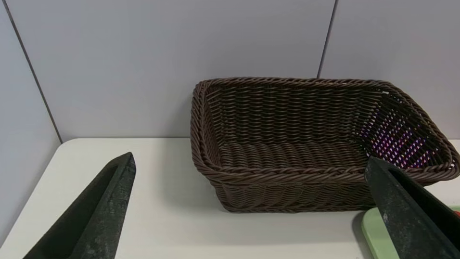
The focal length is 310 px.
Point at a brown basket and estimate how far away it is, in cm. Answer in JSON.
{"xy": [288, 134], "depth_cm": 48.7}
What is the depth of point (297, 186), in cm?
33.2
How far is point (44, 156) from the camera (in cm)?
45.7
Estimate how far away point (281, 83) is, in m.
0.438
